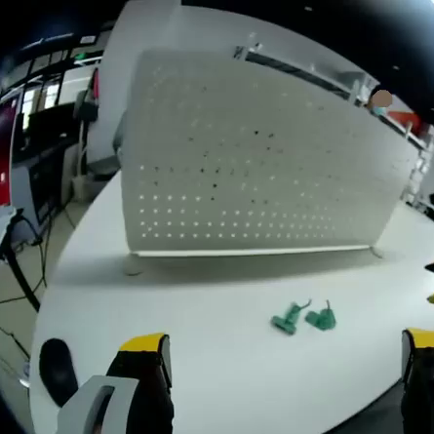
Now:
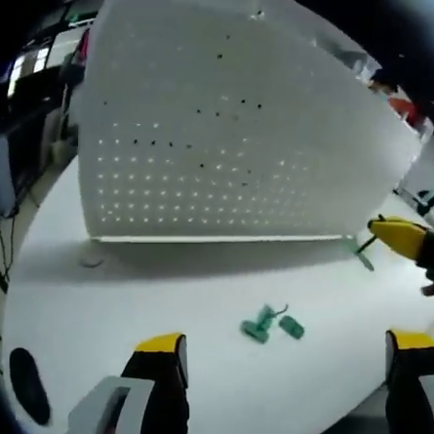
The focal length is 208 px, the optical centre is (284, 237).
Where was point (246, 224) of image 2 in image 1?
[270, 238]
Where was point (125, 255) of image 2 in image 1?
[163, 266]
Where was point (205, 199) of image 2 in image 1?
[233, 216]
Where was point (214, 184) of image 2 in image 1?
[239, 203]
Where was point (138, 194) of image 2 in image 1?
[174, 213]
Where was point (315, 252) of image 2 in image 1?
[334, 260]
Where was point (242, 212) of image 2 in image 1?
[266, 226]
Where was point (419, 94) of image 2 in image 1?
[419, 102]
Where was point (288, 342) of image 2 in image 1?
[315, 334]
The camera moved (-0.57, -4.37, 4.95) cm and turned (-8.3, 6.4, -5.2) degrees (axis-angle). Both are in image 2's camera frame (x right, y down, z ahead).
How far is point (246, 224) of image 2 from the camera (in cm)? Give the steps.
In image 1: (270, 238)
Lens distortion: small
Without the rotation = (270, 238) rotated by (8.3, -6.4, 5.2) degrees = (247, 205)
Shift in y = 205 - 224 = -19 px
Pixels from centre = 205 - 237 = -32 px
Depth = (focal length × move down - pixels from centre × move ahead) / shift = (208 × (-4.37) - (-32) × 4.95) / (-19) = (-908.96 - (-158.4)) / (-19) = -750.56 / (-19) = 39.5 cm
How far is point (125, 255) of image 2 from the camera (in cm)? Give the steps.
In image 1: (163, 266)
Lens distortion: too large to triangulate
Depth ≈ 26.7 cm
